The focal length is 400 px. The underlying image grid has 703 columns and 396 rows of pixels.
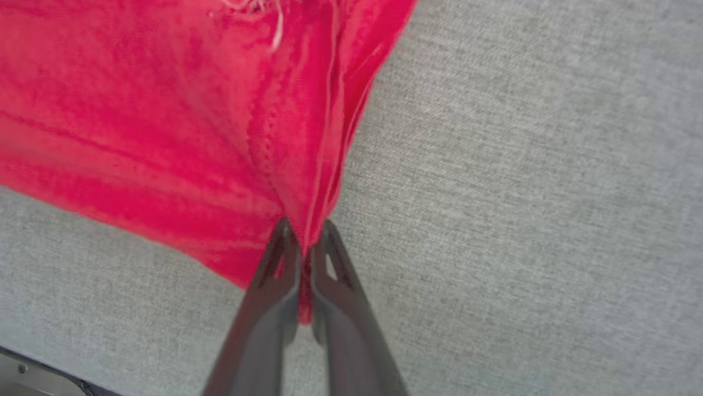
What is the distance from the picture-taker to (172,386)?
0.14m

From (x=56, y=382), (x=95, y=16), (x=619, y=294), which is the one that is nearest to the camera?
(x=95, y=16)

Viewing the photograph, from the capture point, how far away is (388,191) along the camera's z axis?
0.13 meters

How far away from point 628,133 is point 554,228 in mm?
34

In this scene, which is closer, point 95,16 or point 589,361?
point 95,16

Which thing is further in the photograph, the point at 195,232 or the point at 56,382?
the point at 56,382

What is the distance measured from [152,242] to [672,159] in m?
0.16

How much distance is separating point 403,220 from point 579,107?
0.06 meters

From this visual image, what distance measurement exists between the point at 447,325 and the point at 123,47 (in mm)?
135

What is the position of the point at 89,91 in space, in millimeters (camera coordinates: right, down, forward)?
(-84, -34, 114)

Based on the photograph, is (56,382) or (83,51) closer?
(83,51)

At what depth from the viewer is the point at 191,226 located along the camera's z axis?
12.2 cm

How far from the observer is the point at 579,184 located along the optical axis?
0.13 m

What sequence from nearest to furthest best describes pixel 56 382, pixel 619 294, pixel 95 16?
pixel 95 16 → pixel 619 294 → pixel 56 382

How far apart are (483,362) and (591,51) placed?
10.0 cm

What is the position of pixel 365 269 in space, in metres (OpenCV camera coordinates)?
(0.004, 0.023, 0.130)

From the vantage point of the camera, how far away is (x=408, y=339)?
13.6cm

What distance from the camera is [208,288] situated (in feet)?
0.43

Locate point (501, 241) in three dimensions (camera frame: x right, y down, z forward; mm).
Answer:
(45, 13, 129)

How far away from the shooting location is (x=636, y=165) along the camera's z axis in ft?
0.42

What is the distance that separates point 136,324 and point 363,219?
0.09 m

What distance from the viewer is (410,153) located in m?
0.12

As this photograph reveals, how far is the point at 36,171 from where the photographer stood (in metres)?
0.12
